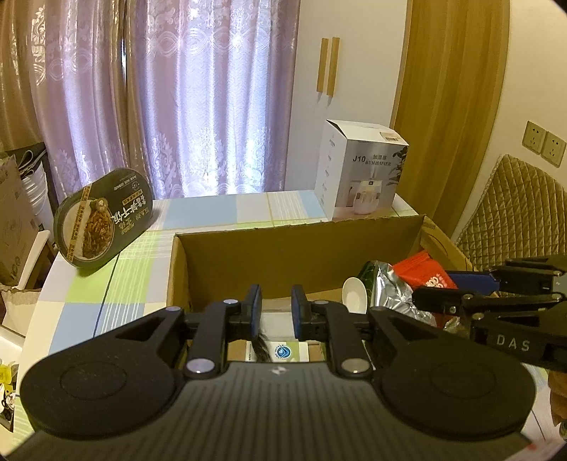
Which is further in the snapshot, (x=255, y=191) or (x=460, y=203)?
(x=255, y=191)

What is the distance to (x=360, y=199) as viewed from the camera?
0.51 metres

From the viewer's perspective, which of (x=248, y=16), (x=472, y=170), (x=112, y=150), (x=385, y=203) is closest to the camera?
(x=385, y=203)

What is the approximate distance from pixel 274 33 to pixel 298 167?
70.3 centimetres

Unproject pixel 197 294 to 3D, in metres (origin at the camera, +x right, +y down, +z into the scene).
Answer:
(-0.107, 0.089, 0.324)

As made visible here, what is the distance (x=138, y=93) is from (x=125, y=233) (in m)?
0.96

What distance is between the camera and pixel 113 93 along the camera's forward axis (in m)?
0.97

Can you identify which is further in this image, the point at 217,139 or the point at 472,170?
the point at 217,139

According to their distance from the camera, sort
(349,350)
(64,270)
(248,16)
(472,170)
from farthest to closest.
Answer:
(248,16)
(472,170)
(64,270)
(349,350)

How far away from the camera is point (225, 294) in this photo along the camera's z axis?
33.8 cm

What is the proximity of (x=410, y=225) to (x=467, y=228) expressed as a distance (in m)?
0.69

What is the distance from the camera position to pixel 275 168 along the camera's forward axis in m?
1.49

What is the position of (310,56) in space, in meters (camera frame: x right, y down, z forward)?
(0.131, -0.729, 0.968)

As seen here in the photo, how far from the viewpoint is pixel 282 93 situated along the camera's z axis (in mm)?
1253

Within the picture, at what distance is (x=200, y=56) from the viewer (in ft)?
3.45

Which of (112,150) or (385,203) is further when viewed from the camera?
(112,150)

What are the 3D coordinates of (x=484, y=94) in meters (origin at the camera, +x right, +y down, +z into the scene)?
(0.675, -0.434, 0.594)

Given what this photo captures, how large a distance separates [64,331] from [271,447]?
402 millimetres

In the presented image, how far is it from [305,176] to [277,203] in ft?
2.19

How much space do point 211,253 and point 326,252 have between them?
143mm

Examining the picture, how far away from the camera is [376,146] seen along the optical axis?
44.0 cm

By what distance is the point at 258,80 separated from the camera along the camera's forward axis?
1.18 metres

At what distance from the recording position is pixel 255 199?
588mm
